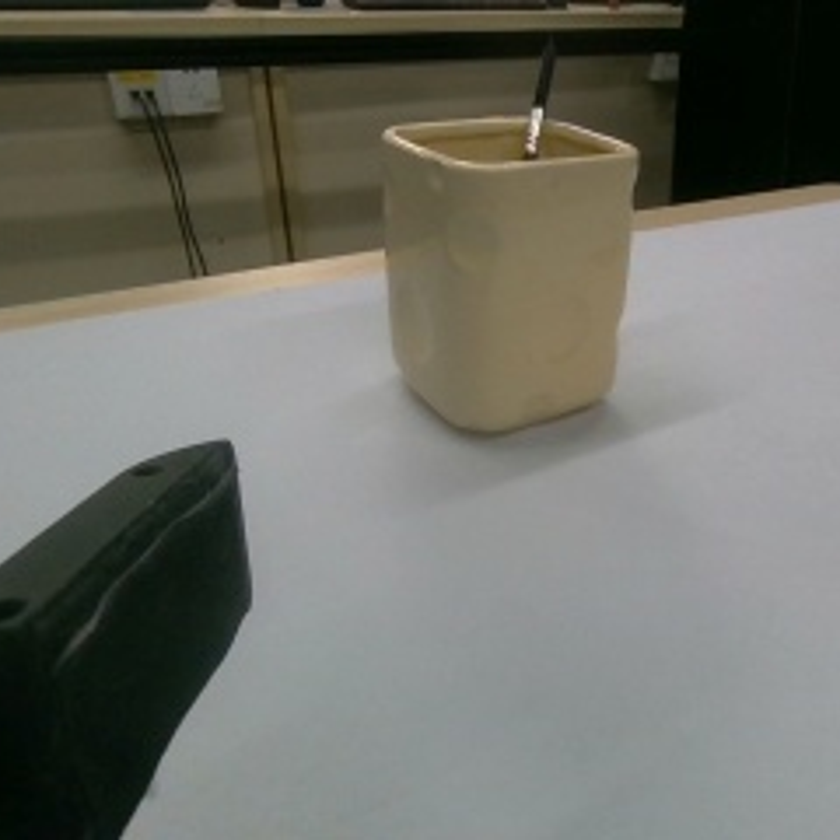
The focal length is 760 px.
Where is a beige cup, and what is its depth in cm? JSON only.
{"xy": [505, 225], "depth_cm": 25.9}
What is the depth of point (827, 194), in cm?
74.3
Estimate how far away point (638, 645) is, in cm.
22.0
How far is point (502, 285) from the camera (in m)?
0.271
